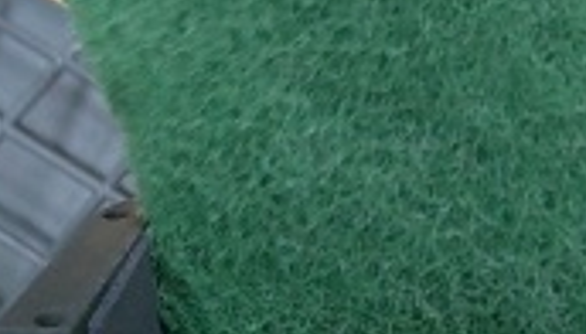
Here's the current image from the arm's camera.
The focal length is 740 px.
Query: Estimate how far pixel (287, 270) lies from pixel (427, 127) in the physical scene. [cm] Return JSON.
Result: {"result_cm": 2}
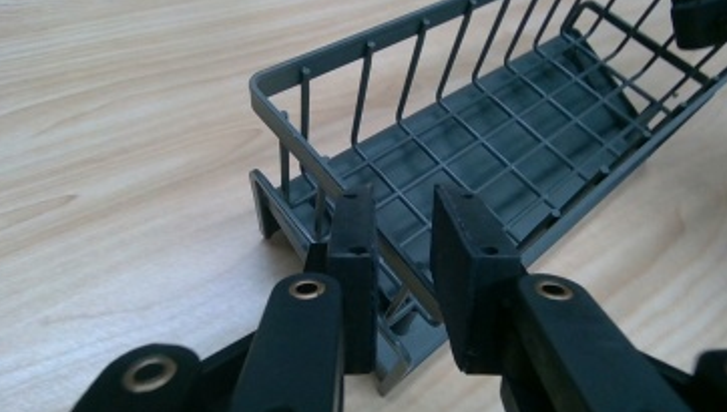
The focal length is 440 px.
Query: Estimate how far pixel (681, 208) lies from pixel (458, 3) in the physical scene. [cm] Return JSON.
Result: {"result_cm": 19}
